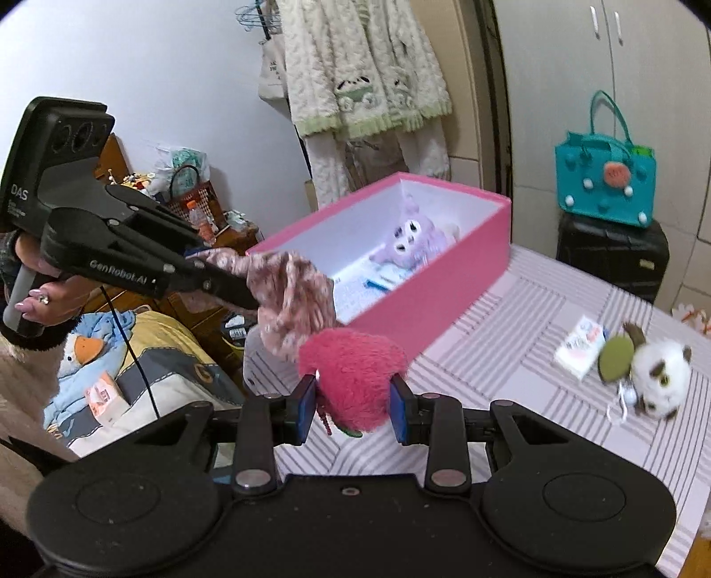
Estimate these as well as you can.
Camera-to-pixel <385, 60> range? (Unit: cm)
82.8 centimeters.
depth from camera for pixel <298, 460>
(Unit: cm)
30.1 centimeters.
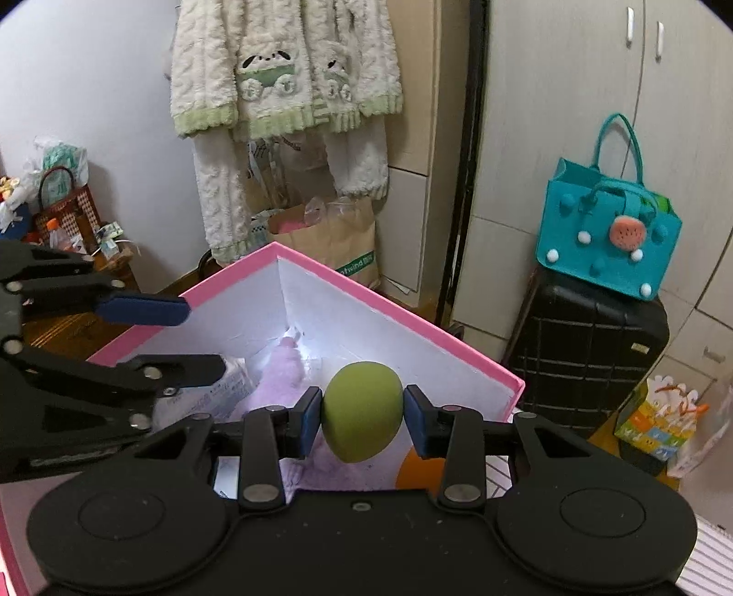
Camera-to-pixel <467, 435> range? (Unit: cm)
8.1 centimeters.
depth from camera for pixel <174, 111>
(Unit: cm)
49.1 centimeters.
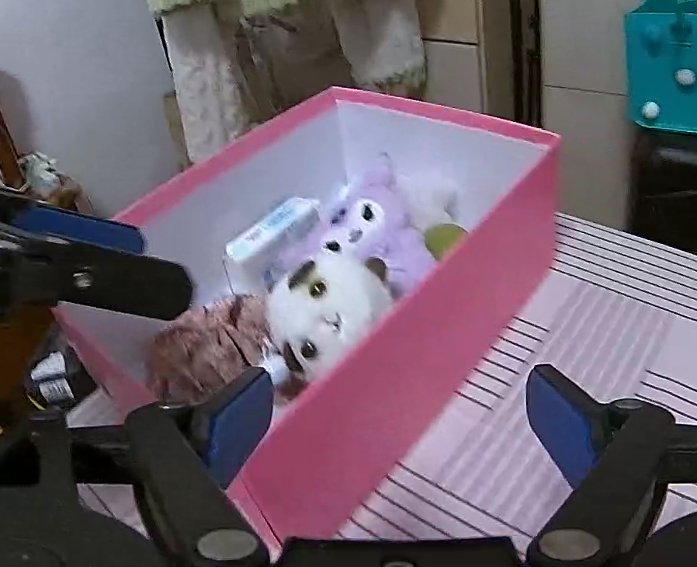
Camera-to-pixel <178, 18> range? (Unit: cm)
83.7 centimeters.
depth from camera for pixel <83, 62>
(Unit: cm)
126.2 centimeters.
